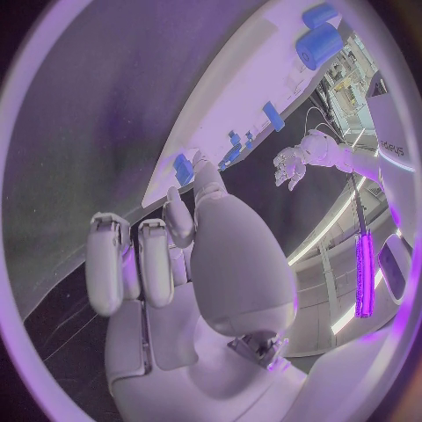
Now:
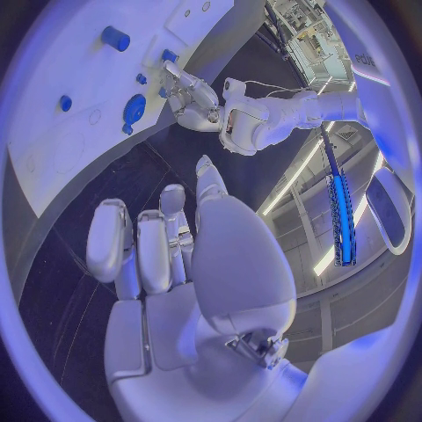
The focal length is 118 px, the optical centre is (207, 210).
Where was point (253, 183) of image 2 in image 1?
[287, 232]
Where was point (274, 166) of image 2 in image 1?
[308, 219]
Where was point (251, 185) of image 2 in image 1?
[284, 233]
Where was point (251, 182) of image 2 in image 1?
[284, 231]
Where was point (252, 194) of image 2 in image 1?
[284, 243]
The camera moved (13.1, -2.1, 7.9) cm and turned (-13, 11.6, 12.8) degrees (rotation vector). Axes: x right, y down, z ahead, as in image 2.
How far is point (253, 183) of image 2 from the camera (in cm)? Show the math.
Match in image 1: (287, 232)
Lens distortion: too large to triangulate
Depth by eye ≈ 117.1 cm
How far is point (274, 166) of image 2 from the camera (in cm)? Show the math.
Match in image 1: (308, 219)
Lens distortion: too large to triangulate
Depth by eye ≈ 114.6 cm
